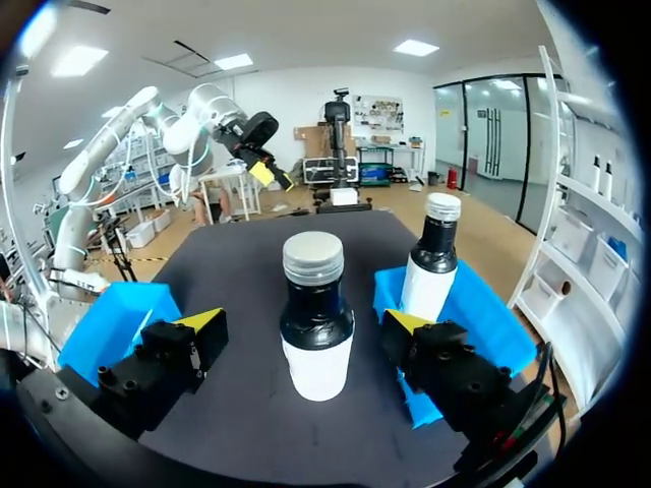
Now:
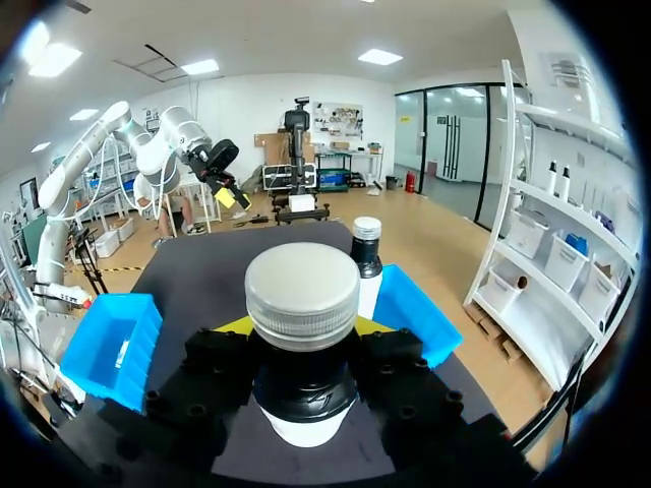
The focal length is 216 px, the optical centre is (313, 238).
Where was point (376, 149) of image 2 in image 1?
[418, 144]
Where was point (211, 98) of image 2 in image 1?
[247, 92]
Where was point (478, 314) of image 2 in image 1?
[519, 321]
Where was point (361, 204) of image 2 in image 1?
[403, 200]
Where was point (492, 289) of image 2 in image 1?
[536, 294]
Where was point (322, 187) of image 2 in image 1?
[364, 182]
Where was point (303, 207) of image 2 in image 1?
[345, 201]
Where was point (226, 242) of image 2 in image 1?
[263, 230]
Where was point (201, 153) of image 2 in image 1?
[235, 127]
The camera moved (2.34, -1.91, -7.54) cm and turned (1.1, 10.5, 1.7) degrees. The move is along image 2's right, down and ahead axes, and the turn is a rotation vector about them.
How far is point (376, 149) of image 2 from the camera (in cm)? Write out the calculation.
Same point in image 1: (418, 144)
Lens distortion: too large to triangulate
Depth ≈ 447.9 cm
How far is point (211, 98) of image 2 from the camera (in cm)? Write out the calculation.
Same point in image 1: (247, 92)
Lens distortion: too large to triangulate
Depth ≈ 329.6 cm
